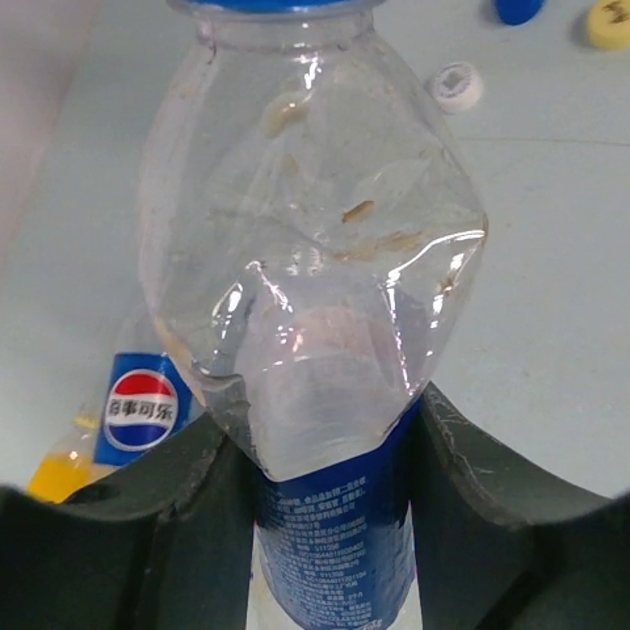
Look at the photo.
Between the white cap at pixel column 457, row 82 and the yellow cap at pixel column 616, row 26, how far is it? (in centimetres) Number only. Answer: 9.3
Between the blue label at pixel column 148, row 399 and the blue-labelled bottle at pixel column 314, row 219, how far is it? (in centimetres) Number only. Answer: 31.7
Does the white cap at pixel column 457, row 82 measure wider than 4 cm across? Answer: No.
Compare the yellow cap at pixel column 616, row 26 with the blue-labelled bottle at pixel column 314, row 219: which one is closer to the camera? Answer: blue-labelled bottle
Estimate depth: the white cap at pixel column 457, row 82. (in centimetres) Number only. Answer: 35.9
